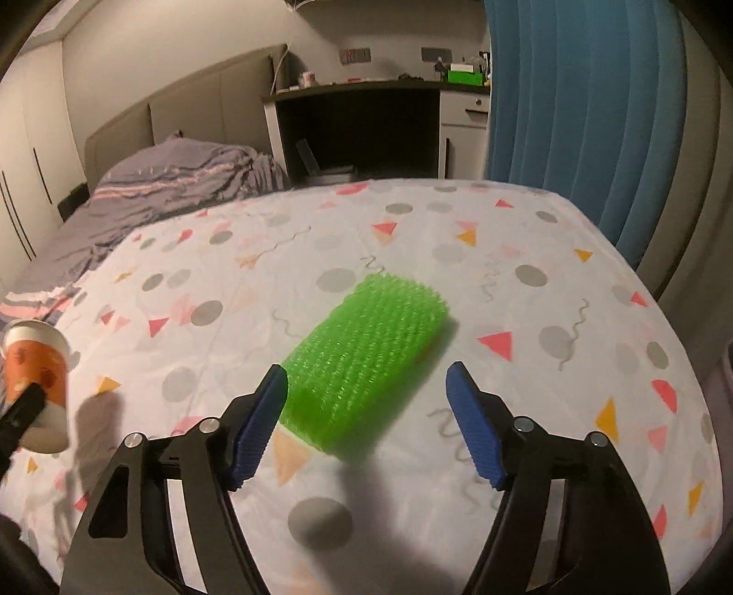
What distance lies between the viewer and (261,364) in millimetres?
182

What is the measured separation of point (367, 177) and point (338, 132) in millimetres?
298

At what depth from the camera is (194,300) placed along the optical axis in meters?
0.236

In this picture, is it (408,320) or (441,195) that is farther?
(441,195)

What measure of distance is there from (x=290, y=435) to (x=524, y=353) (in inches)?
6.33

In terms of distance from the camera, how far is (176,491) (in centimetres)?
11.3

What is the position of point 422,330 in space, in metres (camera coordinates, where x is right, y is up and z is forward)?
(0.035, -0.018, 0.168)

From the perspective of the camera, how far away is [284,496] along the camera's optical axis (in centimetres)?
11.8

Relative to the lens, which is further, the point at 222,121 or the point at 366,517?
the point at 222,121

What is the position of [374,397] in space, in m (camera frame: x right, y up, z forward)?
(0.005, -0.049, 0.136)

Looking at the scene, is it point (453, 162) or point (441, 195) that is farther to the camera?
point (453, 162)

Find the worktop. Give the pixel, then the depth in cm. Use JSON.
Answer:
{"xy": [527, 229], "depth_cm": 28.5}

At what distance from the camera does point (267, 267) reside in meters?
0.262

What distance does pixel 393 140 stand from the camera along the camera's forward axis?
1.172 m

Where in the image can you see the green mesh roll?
(367, 362)

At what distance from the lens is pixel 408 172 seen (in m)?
1.242

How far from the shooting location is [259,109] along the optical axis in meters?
1.122

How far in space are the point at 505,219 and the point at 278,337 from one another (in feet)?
0.928

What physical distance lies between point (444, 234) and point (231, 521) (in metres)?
0.288
